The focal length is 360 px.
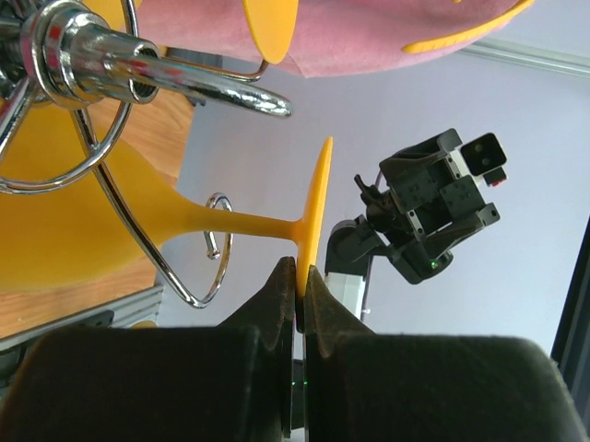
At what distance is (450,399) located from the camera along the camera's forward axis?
3.0 centimetres

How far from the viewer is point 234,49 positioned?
0.728 feet

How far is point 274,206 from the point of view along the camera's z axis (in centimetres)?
87.1

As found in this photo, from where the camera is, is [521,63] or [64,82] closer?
[64,82]

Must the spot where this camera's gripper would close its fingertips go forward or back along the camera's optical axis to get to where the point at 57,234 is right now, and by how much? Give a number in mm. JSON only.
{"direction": "back", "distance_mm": 29}

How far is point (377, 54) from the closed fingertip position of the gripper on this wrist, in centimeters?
15.3

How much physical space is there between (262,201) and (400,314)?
16.62 inches

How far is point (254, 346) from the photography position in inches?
1.54

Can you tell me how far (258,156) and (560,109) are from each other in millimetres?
701

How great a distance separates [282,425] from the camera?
2.97 inches

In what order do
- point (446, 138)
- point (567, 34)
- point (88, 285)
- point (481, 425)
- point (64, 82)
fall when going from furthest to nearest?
point (567, 34), point (88, 285), point (446, 138), point (64, 82), point (481, 425)

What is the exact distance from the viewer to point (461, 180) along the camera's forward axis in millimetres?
384

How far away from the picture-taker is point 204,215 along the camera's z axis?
5.41 inches

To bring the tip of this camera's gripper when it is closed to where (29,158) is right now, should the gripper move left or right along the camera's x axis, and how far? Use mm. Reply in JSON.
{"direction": "left", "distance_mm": 87}

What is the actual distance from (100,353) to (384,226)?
0.453 m

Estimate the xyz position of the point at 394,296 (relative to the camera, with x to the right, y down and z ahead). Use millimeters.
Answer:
(218, 170, 839)

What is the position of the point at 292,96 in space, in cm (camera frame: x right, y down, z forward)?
(-1.9, -30.9, 86.7)

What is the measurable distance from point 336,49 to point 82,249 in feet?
0.597

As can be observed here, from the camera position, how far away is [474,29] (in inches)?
7.62

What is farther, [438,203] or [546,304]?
[546,304]

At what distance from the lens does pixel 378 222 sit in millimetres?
471

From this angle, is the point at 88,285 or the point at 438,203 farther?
the point at 88,285

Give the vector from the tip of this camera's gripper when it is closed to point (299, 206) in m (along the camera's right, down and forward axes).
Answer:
(-0.003, -0.061, 0.716)

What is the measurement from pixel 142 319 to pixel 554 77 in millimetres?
1096

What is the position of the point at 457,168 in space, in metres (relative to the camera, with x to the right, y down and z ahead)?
(0.170, -0.060, 0.389)

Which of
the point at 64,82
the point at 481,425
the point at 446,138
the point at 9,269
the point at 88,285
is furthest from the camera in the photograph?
the point at 88,285

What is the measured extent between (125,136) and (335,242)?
40.6 cm
